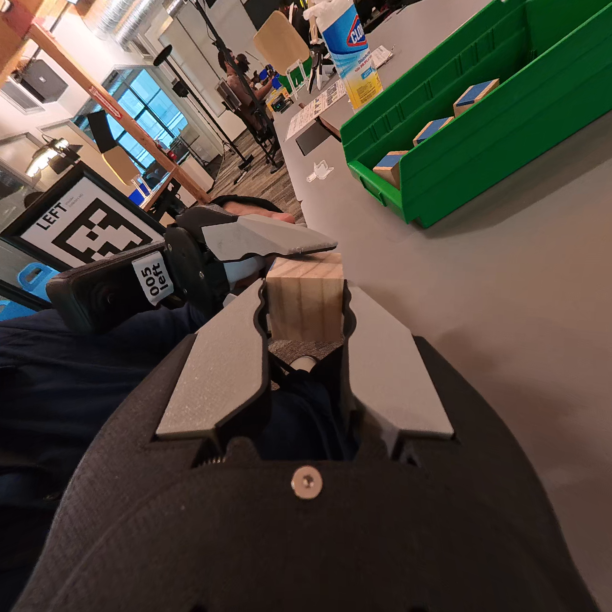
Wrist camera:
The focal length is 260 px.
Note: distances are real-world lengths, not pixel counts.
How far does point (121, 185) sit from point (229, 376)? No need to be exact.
4.75m

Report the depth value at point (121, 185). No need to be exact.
3.66m

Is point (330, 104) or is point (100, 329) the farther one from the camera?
point (330, 104)

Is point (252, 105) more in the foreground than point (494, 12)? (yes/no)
no

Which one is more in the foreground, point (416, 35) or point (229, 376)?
point (229, 376)

